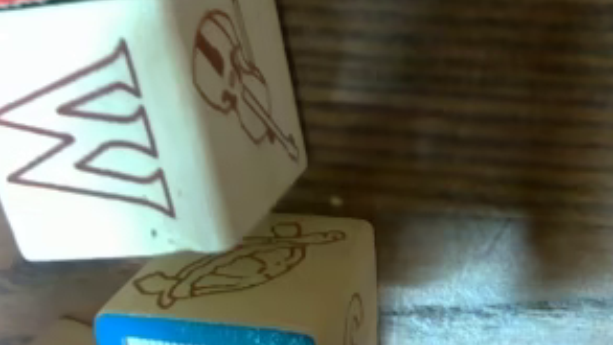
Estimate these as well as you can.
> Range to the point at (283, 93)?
Roughly 97 millimetres.
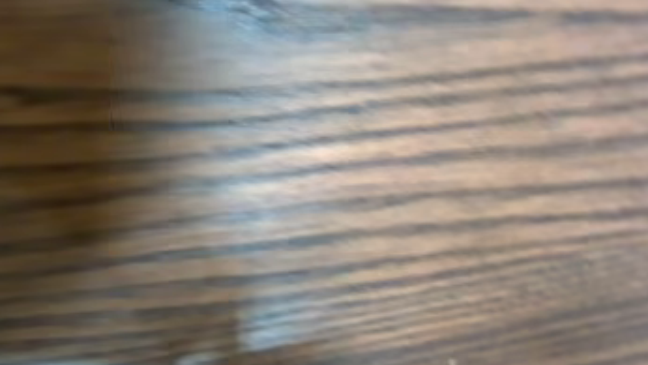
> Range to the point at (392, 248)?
Roughly 110 millimetres.
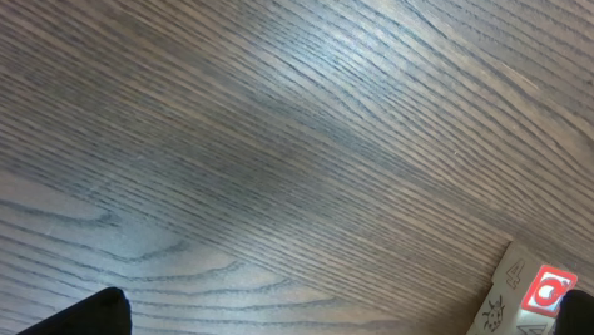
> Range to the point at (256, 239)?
Roughly 226 millimetres.
